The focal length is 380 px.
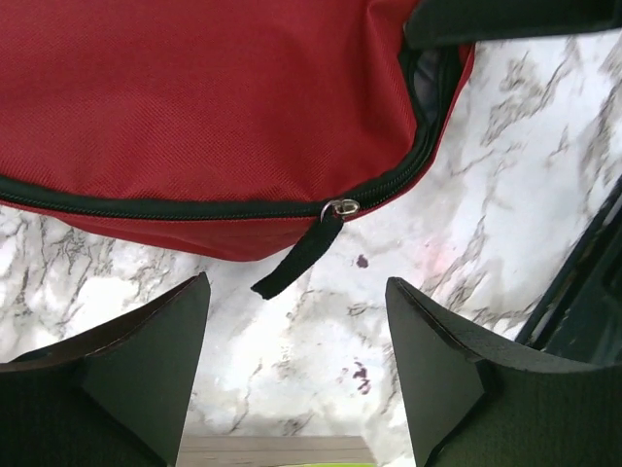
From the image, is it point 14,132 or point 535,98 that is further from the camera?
point 535,98

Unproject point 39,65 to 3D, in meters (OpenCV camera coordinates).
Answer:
(-0.110, -0.069, 0.150)

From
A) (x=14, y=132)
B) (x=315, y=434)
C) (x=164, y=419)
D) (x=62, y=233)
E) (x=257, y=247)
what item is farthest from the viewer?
(x=315, y=434)

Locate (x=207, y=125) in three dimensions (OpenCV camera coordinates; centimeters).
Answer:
(-4.3, -4.5, 15.2)

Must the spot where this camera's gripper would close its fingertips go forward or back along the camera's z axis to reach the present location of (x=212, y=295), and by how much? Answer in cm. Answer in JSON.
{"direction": "forward", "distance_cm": 9.0}

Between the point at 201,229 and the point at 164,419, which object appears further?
the point at 201,229

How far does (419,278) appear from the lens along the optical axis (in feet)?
0.885

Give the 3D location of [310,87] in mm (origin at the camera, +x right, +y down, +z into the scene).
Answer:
(-2, -68, 172)

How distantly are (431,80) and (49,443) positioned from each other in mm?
183

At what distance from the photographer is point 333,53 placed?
176 millimetres

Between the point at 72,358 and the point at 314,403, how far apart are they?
0.214 meters

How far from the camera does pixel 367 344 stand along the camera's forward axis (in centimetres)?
26.6

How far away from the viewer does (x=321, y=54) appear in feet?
0.572

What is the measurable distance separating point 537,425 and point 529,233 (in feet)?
0.880

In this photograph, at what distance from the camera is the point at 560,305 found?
300 millimetres

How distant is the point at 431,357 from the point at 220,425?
20.0 cm

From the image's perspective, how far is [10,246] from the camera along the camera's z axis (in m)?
0.212

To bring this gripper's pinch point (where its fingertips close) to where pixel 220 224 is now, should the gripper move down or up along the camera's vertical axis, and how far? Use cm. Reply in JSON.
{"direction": "up", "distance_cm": 2.4}

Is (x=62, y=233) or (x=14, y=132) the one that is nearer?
(x=14, y=132)

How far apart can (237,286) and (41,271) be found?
0.112 meters

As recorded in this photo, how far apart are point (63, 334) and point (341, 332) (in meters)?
0.171

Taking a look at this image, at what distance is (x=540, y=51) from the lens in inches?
10.80

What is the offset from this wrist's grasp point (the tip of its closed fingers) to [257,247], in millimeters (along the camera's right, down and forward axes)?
(-21, -14, 36)

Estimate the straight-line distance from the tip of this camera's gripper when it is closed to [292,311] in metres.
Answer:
0.107

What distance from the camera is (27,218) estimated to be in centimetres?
21.2

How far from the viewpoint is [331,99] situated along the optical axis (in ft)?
0.574

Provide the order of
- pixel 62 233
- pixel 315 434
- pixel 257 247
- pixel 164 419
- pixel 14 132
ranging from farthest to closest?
pixel 315 434, pixel 62 233, pixel 257 247, pixel 14 132, pixel 164 419
